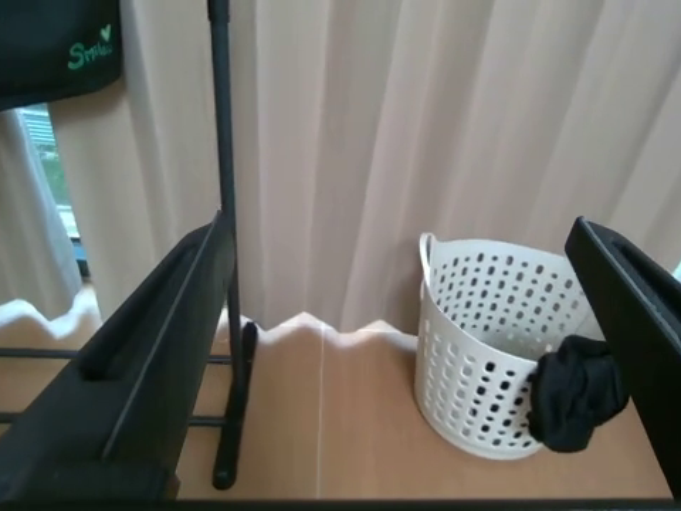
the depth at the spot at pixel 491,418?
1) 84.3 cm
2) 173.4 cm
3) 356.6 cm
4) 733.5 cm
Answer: 1) 84.3 cm
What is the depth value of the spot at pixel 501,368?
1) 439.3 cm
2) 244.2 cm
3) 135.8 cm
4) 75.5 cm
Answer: 4) 75.5 cm
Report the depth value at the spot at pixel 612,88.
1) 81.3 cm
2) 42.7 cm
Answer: 1) 81.3 cm
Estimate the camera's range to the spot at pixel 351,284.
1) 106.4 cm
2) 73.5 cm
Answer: 1) 106.4 cm
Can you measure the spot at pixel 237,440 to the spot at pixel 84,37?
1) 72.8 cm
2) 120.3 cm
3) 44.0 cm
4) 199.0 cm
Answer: 1) 72.8 cm
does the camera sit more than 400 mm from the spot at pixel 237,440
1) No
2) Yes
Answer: 2) Yes
